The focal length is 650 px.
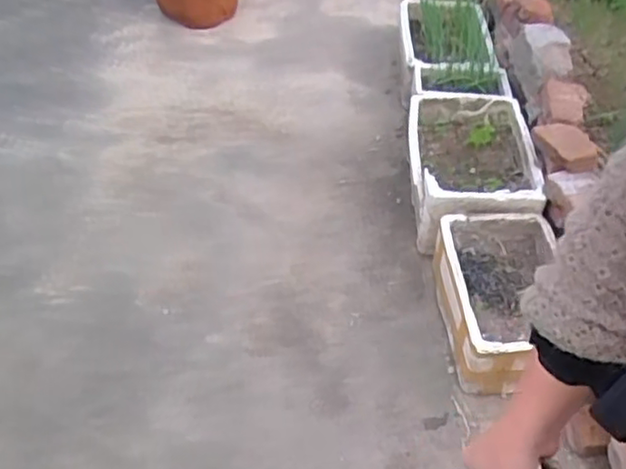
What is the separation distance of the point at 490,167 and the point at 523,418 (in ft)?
4.302

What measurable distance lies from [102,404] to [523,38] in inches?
58.49

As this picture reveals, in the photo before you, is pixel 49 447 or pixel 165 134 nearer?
pixel 49 447

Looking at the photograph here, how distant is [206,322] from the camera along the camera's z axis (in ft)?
5.080

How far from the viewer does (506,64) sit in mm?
1991

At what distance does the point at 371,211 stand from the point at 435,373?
0.549 meters

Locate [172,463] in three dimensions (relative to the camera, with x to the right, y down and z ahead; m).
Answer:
(-0.279, 0.456, 1.310)

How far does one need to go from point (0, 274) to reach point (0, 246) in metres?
0.086

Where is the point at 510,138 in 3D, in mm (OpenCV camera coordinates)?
(550, -269, 1794)

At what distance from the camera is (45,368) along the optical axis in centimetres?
141.8

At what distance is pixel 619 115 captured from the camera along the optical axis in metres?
1.835

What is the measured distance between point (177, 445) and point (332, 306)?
1.622 ft

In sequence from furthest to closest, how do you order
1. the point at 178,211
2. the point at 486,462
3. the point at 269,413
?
the point at 178,211 → the point at 269,413 → the point at 486,462

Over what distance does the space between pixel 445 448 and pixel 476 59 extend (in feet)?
3.974

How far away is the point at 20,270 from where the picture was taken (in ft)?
5.308

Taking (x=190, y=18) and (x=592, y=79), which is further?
(x=190, y=18)

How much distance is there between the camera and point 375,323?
5.180 ft

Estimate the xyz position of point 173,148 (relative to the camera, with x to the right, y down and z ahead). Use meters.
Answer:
(-0.411, -0.255, 1.940)

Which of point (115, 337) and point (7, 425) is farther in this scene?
point (115, 337)

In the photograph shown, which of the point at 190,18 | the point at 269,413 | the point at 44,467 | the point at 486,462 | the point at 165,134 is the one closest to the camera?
the point at 486,462

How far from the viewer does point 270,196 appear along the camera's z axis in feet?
6.093

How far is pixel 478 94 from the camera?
1936 millimetres

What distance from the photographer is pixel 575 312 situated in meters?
0.452
